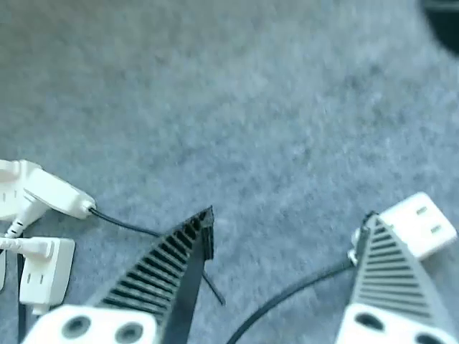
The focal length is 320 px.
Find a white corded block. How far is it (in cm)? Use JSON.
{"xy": [421, 226], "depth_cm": 17.7}
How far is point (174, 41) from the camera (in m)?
0.294
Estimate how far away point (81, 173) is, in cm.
28.4
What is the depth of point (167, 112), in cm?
27.4
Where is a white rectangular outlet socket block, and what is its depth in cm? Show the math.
Pixel: (45, 276)
Edge pixels: (22, 271), (68, 279)
Size in the image = √((68 - 22)² + (279 - 271)²) = 47 px
Physical size ≈ 3.4 cm
Distance from the camera = focal length × physical size / size in the image = 320 × 3.4 / 47 = 23.1 cm
